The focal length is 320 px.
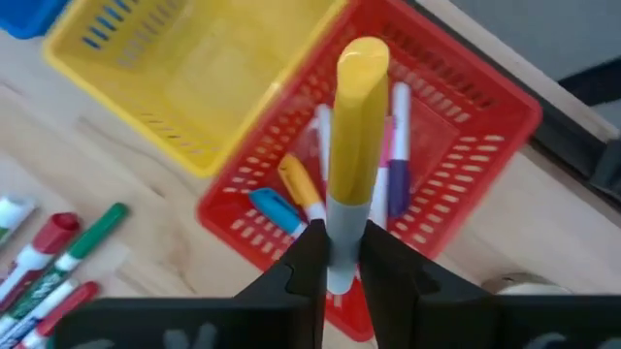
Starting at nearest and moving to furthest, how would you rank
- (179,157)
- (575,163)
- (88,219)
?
(179,157) → (575,163) → (88,219)

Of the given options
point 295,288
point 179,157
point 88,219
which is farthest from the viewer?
point 88,219

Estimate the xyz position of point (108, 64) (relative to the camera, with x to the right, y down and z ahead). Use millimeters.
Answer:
(-126, -69, 193)

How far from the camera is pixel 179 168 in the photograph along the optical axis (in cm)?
22.0

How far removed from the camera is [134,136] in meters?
0.220

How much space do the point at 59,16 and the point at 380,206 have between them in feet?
0.692

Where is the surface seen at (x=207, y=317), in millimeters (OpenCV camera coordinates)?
(-12, 16, 36)

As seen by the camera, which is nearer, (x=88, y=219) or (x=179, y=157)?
(x=179, y=157)

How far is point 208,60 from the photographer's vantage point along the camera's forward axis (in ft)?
0.705

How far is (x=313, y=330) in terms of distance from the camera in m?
0.061

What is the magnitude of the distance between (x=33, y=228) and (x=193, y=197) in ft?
0.384

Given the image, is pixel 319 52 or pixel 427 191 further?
pixel 427 191

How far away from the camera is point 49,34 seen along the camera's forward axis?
162 mm

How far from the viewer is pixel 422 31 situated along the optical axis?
0.163 meters

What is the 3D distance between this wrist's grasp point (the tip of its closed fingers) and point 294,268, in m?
0.042

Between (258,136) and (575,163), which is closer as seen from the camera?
(258,136)

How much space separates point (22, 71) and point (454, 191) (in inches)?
11.80

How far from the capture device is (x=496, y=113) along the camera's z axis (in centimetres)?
17.6

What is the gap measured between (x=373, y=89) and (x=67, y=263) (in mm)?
242

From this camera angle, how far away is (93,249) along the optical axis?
0.708 feet

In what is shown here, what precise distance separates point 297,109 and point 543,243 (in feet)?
0.626

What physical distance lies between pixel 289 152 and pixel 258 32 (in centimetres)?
8.4

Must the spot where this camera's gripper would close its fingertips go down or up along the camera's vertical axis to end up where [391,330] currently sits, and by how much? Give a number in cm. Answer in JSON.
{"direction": "down", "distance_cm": 1.7}

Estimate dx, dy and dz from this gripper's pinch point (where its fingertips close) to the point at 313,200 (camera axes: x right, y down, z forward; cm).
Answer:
(-0.9, -0.2, 9.9)

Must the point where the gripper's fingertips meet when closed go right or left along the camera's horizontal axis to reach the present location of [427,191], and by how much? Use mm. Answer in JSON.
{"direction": "right", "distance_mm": 64}

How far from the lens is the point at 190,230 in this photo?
219mm

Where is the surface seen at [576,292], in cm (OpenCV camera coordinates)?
(18.1, 8.0, 21.4)
